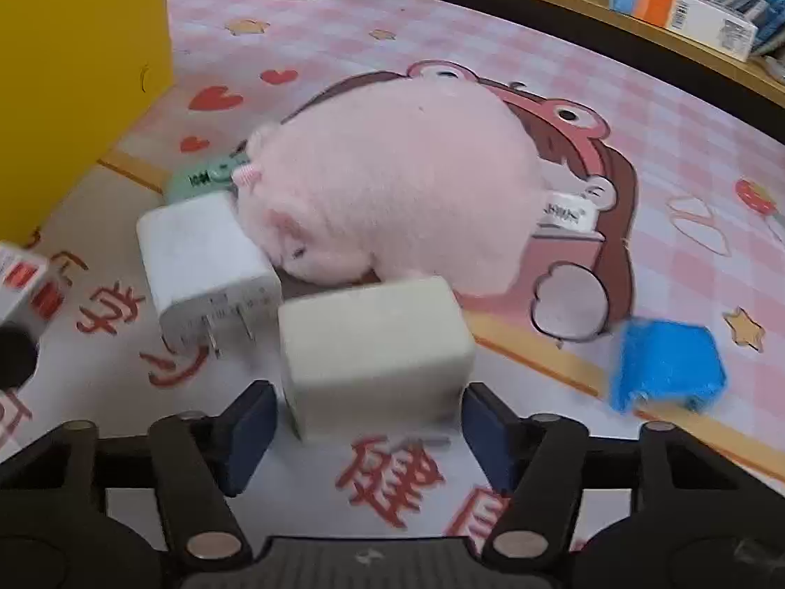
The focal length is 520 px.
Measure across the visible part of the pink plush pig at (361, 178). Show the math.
Actual size: about 11.1 cm
Endpoints: (237, 169), (547, 192)
Apparent size = sqrt((547 - 237)^2 + (192 - 169)^2) = 311 px
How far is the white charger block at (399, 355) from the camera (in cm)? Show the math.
Actual size: about 4.9 cm
Endpoints: (283, 371), (474, 345)
Apparent size = sqrt((474 - 283)^2 + (371 - 345)^2) = 193 px
Depth = focal length * actual size / apparent size = 520 * 4.9 / 193 = 13.2 cm
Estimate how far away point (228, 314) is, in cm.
18.2
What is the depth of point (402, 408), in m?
0.145
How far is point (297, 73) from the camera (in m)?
0.342
